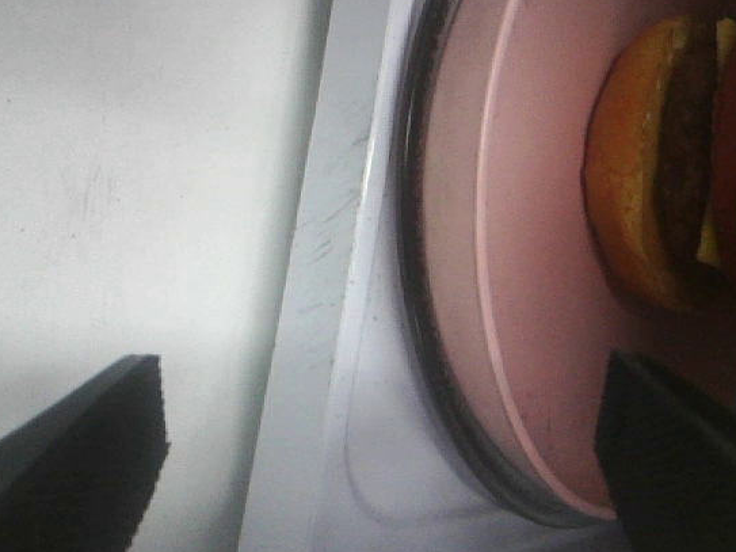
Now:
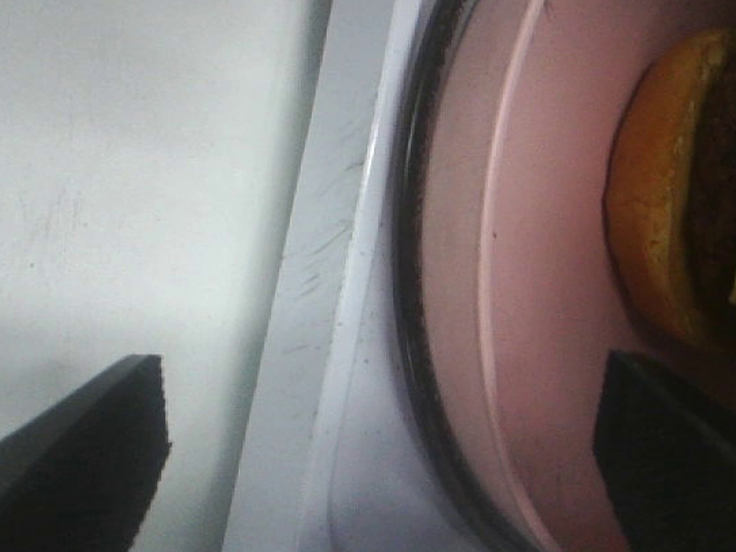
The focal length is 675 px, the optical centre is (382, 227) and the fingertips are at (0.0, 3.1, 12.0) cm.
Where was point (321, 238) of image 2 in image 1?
[332, 207]
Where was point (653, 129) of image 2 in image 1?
[625, 107]
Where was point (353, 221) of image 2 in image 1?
[360, 190]
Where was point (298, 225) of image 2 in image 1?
[310, 197]
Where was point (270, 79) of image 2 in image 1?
[277, 69]
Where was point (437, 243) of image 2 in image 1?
[437, 204]
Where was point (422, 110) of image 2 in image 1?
[419, 88]
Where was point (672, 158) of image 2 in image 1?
[642, 132]
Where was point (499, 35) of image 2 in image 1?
[485, 23]
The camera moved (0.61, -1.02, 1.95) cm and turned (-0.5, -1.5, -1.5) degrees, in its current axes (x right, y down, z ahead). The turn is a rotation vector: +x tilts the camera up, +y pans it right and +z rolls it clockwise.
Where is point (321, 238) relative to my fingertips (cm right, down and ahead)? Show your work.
In image 1: (332, 207)
Lens distortion: small
With the camera's turn undone = (332, 207) rotated by (0.5, 1.5, 1.5) degrees = (350, 200)
Disparity in y = 200 - 238 = -38 px
Pixels from centre = 200 - 227 = -27 px
Depth = (focal length × move down - pixels from centre × move ahead) / disparity = (675 × (-1.02) - (-27) × 1.95) / (-38) = (-688.5 - (-52.65)) / (-38) = -635.85 / (-38) = 16.7 cm
Right of the camera = (x - centre x) × depth / focal length = (321 - 382) × 16.7 / 675 = -1.5 cm
Down from the camera = (y - centre y) × depth / focal length = (238 - 227) × 16.7 / 675 = 0.3 cm
From the fingertips = (right, down, depth) - fingertips = (-1.5, 0.3, 16.7) - (0.0, 3.1, 12.0) = (-1.5, -2.8, 4.7) cm
If I closed now, would that point be between the fingertips? no
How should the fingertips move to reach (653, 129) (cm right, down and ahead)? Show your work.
In image 1: (625, 107)
Lens distortion: small
With the camera's turn undone = (625, 107) rotated by (0.5, 1.5, 1.5) degrees = (649, 106)
Disparity in y = 106 - 129 = -23 px
Pixels from centre = 106 - 227 = -121 px
Depth = (focal length × move down - pixels from centre × move ahead) / disparity = (675 × (-1.02) - (-121) × 1.95) / (-23) = (-688.5 - (-235.95)) / (-23) = -452.55 / (-23) = 19.7 cm
Right of the camera = (x - centre x) × depth / focal length = (653 - 382) × 19.7 / 675 = 7.9 cm
Down from the camera = (y - centre y) × depth / focal length = (129 - 227) × 19.7 / 675 = -2.9 cm
From the fingertips = (right, down, depth) - fingertips = (7.9, -2.9, 19.7) - (0.0, 3.1, 12.0) = (7.9, -6.0, 7.7) cm
If I closed now, would that point be between the fingertips? no
